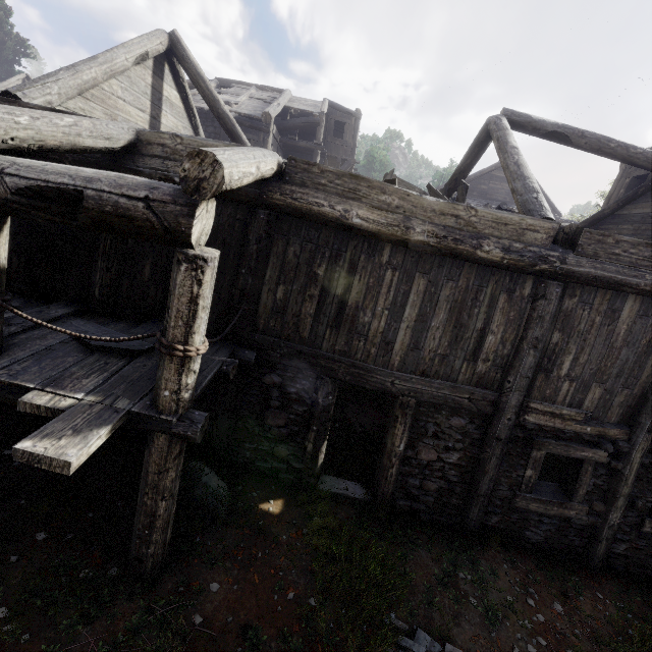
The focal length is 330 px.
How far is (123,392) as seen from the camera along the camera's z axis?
12.2ft

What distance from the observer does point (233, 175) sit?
313cm

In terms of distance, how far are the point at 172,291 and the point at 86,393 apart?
1564 mm

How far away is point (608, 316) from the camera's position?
17.4 feet

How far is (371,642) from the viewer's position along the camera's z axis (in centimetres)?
392

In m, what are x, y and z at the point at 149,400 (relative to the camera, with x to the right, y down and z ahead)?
(-2.00, 0.85, 3.69)

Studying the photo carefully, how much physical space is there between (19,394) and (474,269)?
6.24m

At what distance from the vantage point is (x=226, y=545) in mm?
4820

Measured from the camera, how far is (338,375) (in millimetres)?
5695

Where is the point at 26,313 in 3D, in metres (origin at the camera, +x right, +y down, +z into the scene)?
(-4.50, -0.19, 4.91)

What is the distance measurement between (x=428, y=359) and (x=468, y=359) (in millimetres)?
668

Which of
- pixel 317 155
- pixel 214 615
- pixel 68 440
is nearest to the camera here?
pixel 68 440

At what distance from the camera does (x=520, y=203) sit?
6055 millimetres

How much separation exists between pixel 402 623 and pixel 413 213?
5.85 metres

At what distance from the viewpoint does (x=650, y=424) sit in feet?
18.3

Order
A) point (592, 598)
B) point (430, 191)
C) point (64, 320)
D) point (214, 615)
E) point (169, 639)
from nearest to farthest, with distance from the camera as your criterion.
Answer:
1. point (169, 639)
2. point (214, 615)
3. point (64, 320)
4. point (592, 598)
5. point (430, 191)

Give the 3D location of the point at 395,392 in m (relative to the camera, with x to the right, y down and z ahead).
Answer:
(1.22, 1.17, 5.72)

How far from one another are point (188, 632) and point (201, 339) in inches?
134

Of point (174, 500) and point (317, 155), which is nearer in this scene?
point (174, 500)

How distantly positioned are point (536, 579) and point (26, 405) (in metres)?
8.02

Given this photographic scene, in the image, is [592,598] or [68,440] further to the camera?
[592,598]

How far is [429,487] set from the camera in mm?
6094

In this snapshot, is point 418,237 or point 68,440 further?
point 418,237
